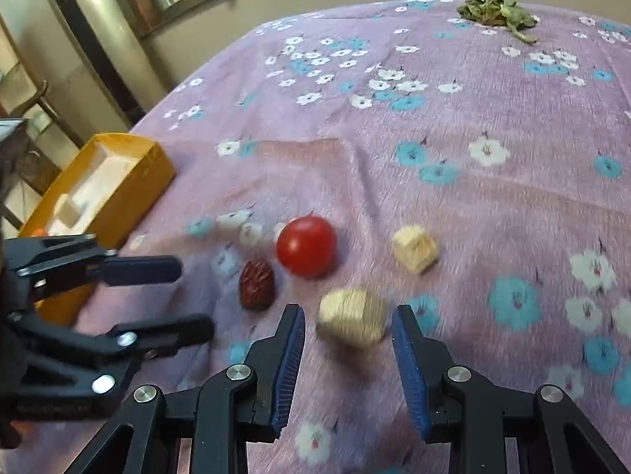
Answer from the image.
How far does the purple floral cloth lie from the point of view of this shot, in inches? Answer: ~6.4 inches.
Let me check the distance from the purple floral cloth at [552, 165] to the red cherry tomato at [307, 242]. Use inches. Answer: ~6.0 inches.
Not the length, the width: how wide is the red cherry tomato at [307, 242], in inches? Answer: ~1.1 inches.
